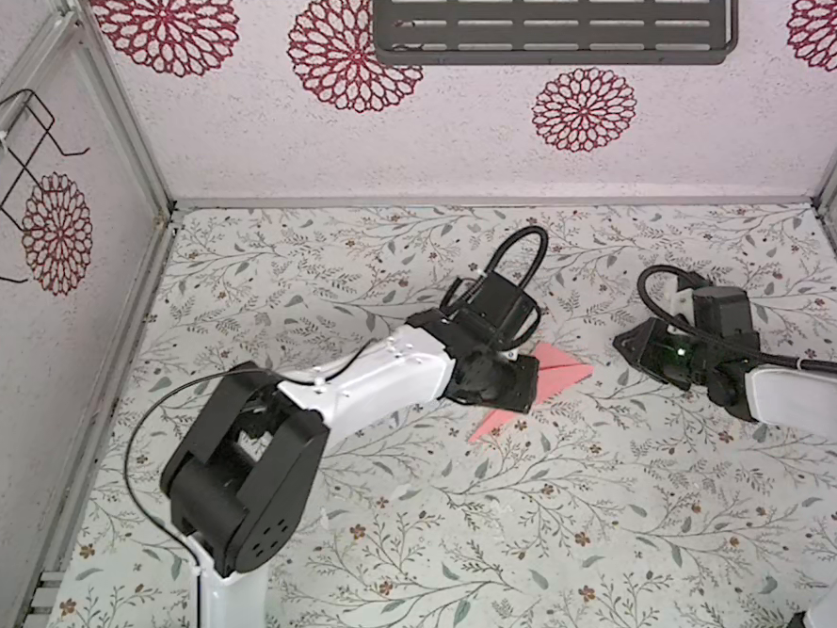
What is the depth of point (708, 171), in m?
1.25
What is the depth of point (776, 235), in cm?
119.5
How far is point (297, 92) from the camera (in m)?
1.11
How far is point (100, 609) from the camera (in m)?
0.82
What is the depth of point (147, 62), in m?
1.06
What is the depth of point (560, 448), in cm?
94.6
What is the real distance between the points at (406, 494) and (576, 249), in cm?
49.9
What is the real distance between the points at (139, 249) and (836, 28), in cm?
118.5
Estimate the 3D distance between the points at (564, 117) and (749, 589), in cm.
73.6
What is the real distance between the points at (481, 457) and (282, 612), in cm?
30.4
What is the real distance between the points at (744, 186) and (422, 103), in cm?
60.9
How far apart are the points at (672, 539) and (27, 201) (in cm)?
93.0
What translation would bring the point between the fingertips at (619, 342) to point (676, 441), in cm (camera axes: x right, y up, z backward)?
7.1, -13.1, 3.3
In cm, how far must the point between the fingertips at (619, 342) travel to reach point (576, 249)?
23.7
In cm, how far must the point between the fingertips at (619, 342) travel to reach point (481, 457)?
25.0
